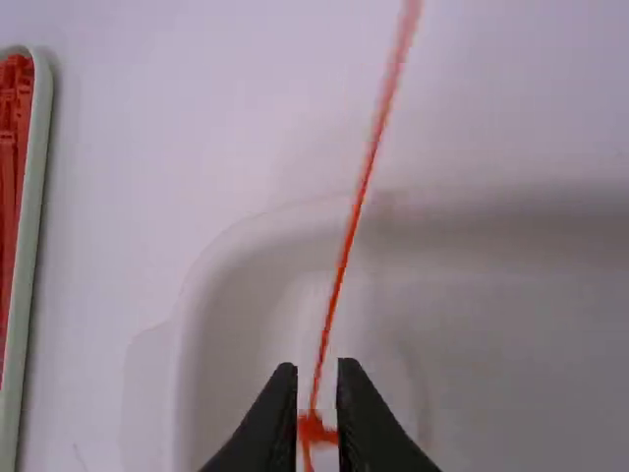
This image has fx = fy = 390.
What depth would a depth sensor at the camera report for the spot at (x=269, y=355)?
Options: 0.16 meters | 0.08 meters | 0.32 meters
0.16 meters

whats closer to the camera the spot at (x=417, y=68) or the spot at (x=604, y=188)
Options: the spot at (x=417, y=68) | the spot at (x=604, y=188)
the spot at (x=604, y=188)

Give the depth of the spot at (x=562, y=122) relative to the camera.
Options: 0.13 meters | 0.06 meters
0.13 meters

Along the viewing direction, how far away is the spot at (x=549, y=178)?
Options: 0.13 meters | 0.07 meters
0.13 meters

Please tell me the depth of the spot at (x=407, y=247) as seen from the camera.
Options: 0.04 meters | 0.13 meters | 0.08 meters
0.13 meters

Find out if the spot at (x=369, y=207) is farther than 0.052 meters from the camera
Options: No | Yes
Yes

